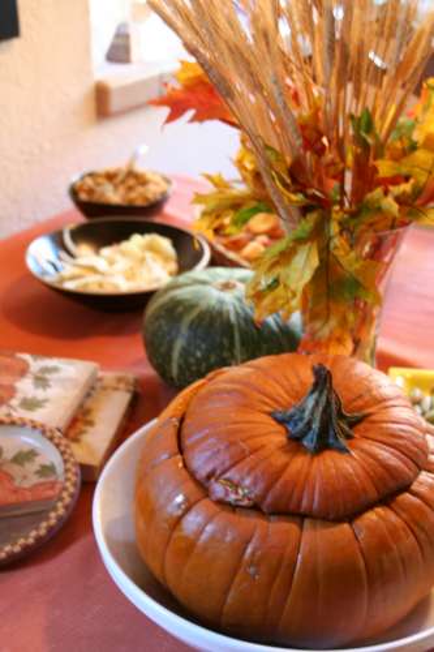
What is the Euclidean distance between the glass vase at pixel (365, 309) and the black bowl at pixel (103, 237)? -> roughly 53.3cm
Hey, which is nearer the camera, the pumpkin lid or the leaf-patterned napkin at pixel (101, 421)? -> It's the pumpkin lid.
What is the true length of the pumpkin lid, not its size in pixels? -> Estimated 19.0cm.
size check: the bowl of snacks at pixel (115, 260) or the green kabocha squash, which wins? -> The bowl of snacks comes out bigger.
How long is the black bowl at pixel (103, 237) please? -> 23.5cm end to end.
